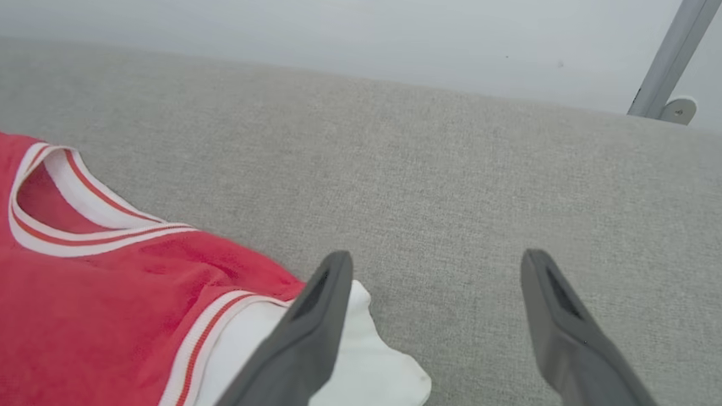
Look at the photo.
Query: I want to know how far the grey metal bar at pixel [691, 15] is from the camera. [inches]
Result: 15.5 inches.
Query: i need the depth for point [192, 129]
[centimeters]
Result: 33.9 centimeters.
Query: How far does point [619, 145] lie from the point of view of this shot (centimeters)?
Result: 30.6 centimeters.
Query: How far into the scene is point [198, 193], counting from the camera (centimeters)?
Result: 29.6 centimeters.
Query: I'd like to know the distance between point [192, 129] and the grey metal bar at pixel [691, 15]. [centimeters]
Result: 50.6 centimeters.
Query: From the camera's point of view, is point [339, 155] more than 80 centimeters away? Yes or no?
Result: No.
